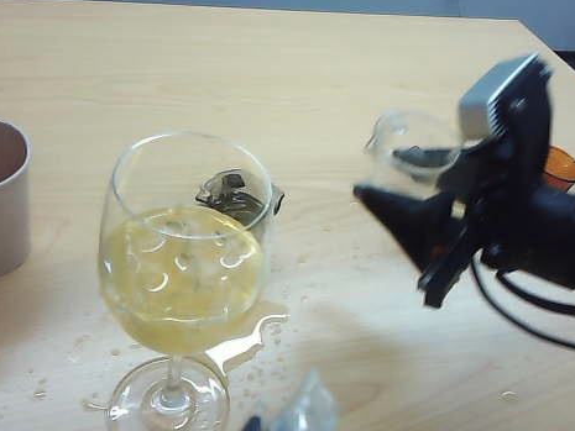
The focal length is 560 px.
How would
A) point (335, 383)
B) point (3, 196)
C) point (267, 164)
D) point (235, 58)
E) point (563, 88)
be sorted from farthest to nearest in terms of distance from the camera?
1. point (563, 88)
2. point (235, 58)
3. point (267, 164)
4. point (335, 383)
5. point (3, 196)

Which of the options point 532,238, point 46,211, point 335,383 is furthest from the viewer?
point 46,211

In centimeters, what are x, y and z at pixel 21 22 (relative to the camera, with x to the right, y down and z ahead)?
(-29.8, -21.7, 65.4)

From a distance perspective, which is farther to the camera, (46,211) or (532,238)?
(46,211)

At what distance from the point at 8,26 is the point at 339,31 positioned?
419 millimetres

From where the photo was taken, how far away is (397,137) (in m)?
0.378

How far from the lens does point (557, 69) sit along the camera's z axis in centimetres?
86.7

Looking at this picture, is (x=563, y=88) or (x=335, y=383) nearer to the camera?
(x=335, y=383)

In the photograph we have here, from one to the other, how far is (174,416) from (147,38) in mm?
476

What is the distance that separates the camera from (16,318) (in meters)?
0.398

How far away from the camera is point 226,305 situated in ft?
0.832

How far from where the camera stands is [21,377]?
369 mm

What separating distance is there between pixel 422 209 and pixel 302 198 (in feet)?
0.665

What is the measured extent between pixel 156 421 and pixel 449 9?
2.366m

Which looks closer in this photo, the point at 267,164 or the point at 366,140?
the point at 267,164

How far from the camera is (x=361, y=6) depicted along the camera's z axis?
2166 mm

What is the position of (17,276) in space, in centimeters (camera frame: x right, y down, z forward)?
(-19.5, 4.4, 42.1)

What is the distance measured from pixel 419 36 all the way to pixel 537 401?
595 millimetres

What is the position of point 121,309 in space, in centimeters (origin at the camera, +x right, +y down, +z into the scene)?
(-7.2, 4.1, 25.0)

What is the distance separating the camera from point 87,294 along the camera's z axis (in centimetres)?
42.0

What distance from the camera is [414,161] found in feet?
1.200

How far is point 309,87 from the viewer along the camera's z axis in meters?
0.682

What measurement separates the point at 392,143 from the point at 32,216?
29.0cm
